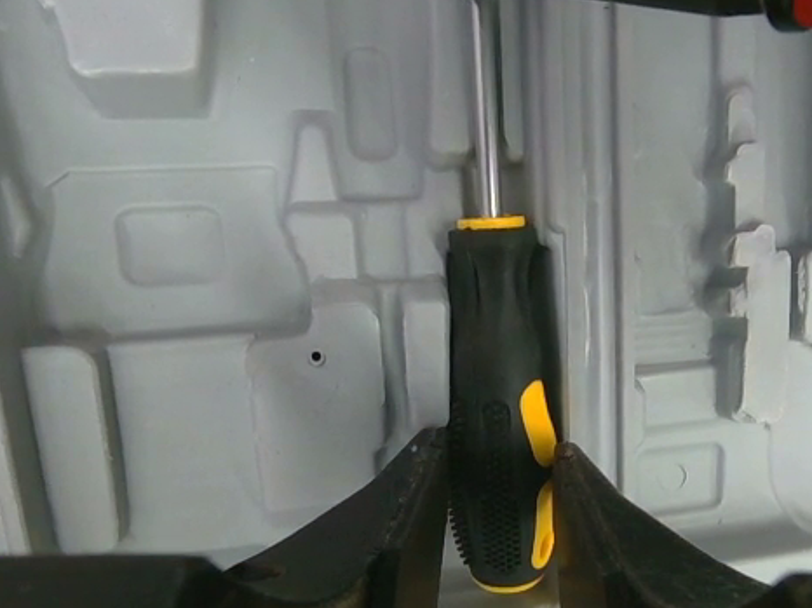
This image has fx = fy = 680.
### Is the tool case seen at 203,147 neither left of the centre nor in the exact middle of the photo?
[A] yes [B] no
B

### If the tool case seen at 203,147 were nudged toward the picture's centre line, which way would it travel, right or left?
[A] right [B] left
A

